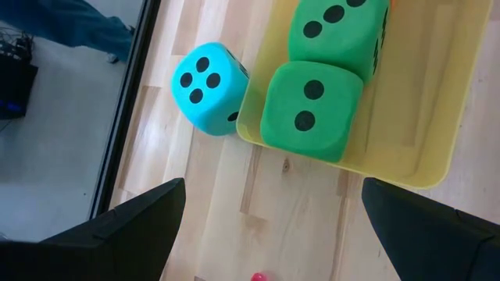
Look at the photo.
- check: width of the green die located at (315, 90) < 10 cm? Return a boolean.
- true
